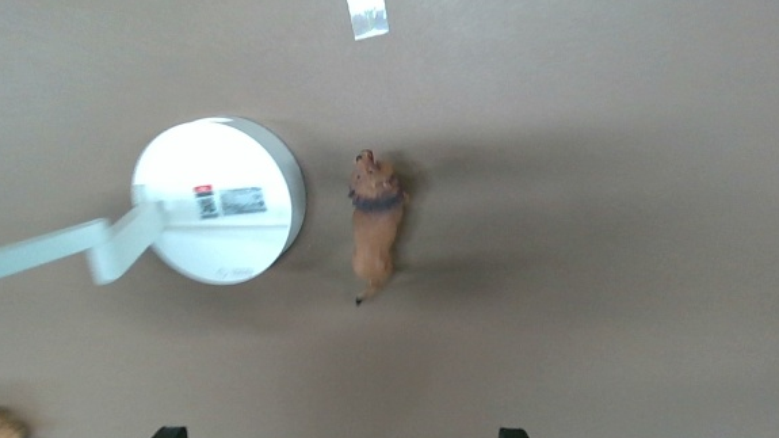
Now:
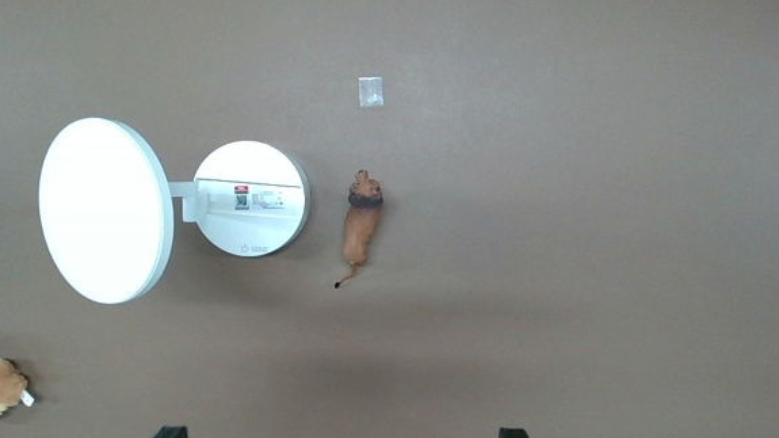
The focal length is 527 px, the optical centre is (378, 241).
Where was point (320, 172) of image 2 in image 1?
[311, 146]
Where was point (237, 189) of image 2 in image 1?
[198, 190]
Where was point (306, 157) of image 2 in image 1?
[289, 127]
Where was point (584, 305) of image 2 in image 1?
[727, 299]
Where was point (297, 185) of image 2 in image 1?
[277, 178]
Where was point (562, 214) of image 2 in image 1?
[692, 168]
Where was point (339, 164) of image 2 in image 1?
[337, 132]
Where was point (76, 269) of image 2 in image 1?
out of view
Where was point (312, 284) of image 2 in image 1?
[326, 299]
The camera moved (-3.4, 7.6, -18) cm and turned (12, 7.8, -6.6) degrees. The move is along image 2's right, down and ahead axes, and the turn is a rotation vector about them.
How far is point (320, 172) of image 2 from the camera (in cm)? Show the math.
In image 1: (311, 146)
Lens distortion: small
With the camera's turn undone = (311, 146) rotated by (-12, -7.8, 6.6) degrees = (243, 245)
Disparity in x = 243 - 320 = -77 px
Pixels from centre = 243 - 378 = -135 px
Depth = (focal length * move right - pixels from centre * move ahead) / disparity = (527 * (-3.4) - (-135) * (-18)) / (-77) = (-1791.8 - 2430) / (-77) = -4221.8 / (-77) = 54.8 cm
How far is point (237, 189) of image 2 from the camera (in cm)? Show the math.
In image 1: (198, 190)
Lens distortion: small
With the camera's turn undone = (198, 190) rotated by (-12, -7.8, 6.6) degrees = (115, 275)
Disparity in x = 115 - 237 = -122 px
Pixels from centre = 115 - 378 = -263 px
Depth = (focal length * move right - pixels from centre * move ahead) / disparity = (527 * (-3.4) - (-263) * (-18)) / (-122) = (-1791.8 - 4734) / (-122) = -6525.8 / (-122) = 53.5 cm
